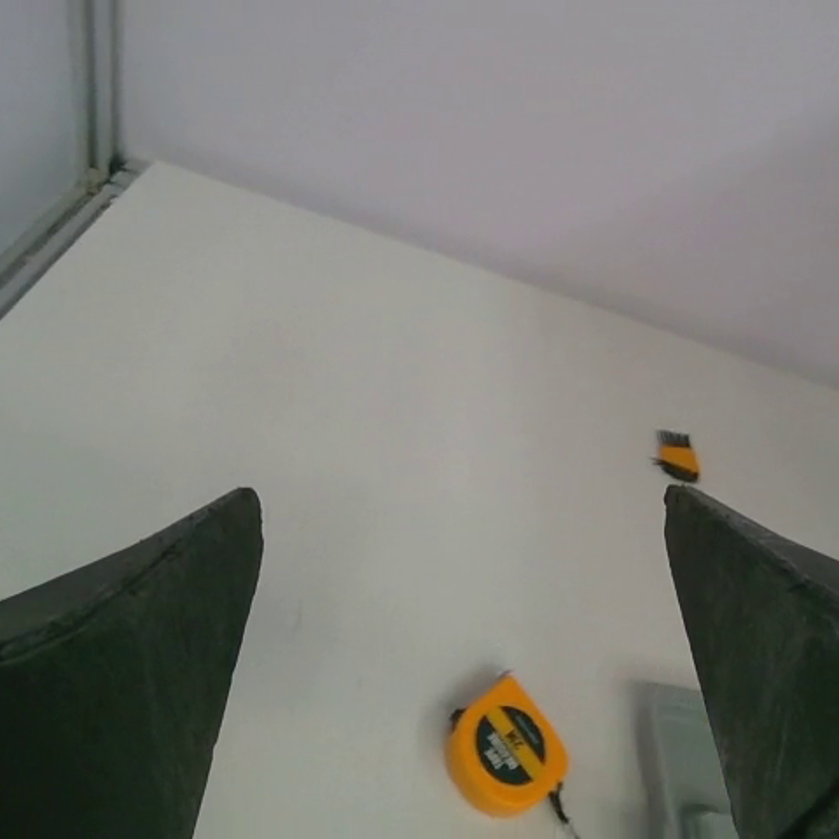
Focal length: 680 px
The estimated width of the tape measure is 0.06m.
The tape measure appears at a camera distance of 0.35m.
